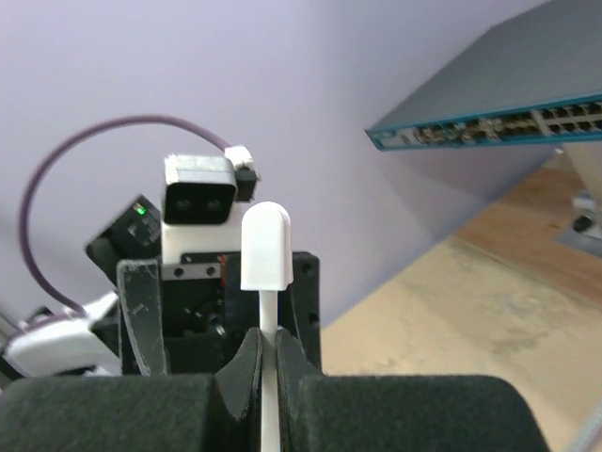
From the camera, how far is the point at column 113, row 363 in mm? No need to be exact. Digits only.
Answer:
386
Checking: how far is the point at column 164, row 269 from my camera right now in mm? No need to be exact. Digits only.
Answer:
245
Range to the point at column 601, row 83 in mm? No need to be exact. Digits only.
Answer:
312
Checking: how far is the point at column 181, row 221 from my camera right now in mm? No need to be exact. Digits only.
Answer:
256
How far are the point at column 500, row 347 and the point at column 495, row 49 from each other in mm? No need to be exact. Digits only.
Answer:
415
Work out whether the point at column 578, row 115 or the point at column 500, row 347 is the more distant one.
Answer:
point at column 500, row 347
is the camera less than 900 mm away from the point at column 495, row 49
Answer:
yes
